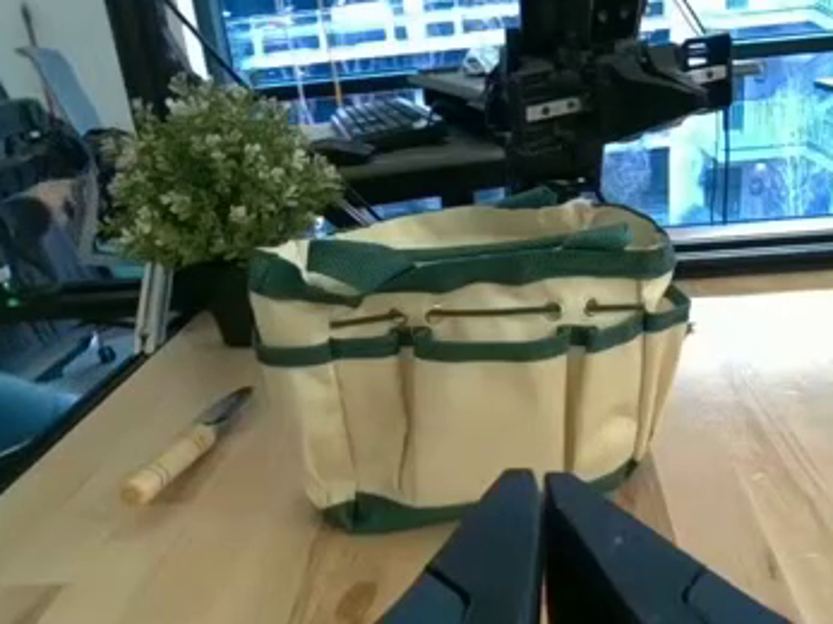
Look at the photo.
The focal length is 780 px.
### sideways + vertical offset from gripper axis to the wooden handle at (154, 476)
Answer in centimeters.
19.4 cm left, 15.7 cm down

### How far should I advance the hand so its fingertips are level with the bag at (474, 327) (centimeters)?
approx. 24.6 cm

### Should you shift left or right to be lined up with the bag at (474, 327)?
left

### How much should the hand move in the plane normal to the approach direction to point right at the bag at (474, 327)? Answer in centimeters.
1.2 cm left, 5.4 cm down

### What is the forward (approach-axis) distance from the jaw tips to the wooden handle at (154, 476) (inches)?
approx. 11.5 in

